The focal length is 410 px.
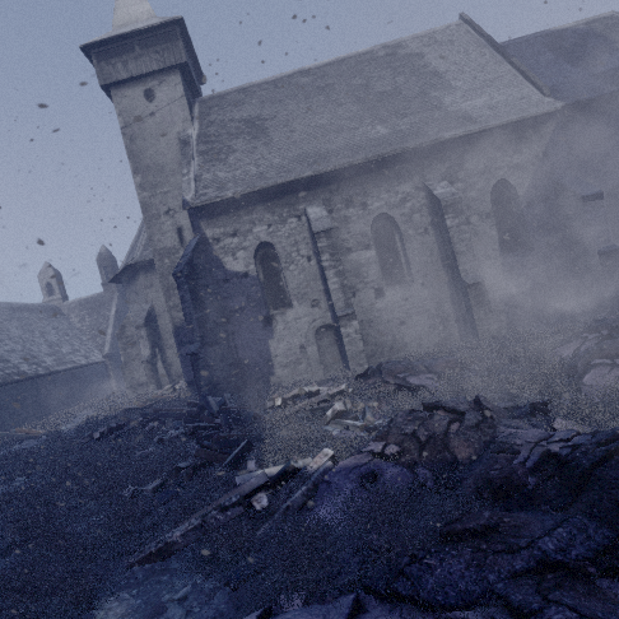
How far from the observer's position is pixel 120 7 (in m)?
18.6

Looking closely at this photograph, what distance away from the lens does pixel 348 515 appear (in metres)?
4.26

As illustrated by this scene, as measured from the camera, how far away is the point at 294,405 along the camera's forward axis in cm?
1014

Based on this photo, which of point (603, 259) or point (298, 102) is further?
point (298, 102)

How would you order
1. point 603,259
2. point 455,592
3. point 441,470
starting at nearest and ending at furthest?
point 455,592 → point 441,470 → point 603,259

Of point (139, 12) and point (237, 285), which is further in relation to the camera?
point (139, 12)

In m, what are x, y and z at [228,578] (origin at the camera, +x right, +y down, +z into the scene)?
(-0.79, 2.62, 3.72)

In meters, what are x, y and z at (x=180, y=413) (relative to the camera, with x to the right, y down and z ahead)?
(-4.04, 3.24, 12.19)

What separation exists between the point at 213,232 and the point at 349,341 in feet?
20.9

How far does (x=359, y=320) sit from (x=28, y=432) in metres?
15.4

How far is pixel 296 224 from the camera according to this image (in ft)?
49.3

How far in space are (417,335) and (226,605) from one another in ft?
41.1

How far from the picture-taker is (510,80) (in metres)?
16.4

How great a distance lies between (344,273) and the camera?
1502 cm

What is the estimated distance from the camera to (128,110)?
17473 mm

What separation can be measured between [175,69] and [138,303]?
11.6 meters

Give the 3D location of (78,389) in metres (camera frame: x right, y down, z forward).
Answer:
(-15.47, 5.33, 25.84)

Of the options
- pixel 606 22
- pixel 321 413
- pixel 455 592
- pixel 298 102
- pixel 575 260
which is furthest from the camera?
pixel 606 22

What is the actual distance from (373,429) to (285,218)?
9851mm

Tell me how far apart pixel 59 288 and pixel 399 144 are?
3461 cm

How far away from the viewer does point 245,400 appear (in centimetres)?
1196

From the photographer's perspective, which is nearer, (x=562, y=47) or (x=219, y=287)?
(x=219, y=287)

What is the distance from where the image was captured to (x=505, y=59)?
17.3m
